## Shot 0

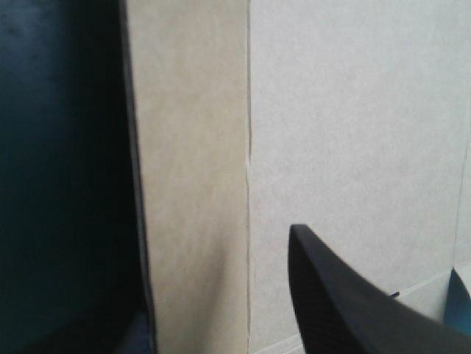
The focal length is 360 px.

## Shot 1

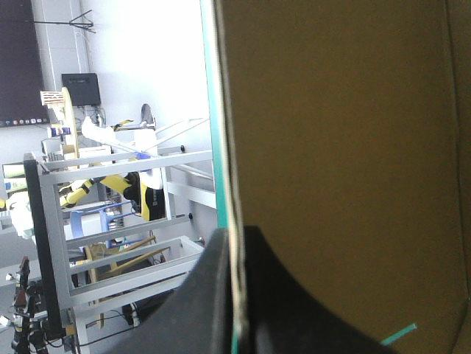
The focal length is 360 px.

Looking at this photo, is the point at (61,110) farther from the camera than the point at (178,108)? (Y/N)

Y.

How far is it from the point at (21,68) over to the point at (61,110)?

Roughly 1934 millimetres.

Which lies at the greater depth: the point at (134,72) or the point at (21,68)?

The point at (21,68).

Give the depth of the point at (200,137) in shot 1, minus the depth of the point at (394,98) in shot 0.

2519 millimetres.

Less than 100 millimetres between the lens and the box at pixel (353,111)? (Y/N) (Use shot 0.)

N.

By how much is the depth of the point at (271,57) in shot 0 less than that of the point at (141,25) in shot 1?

3354 millimetres.

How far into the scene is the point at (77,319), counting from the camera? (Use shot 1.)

Roughly 1627 millimetres.

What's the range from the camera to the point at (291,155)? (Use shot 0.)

Roughly 186 millimetres.

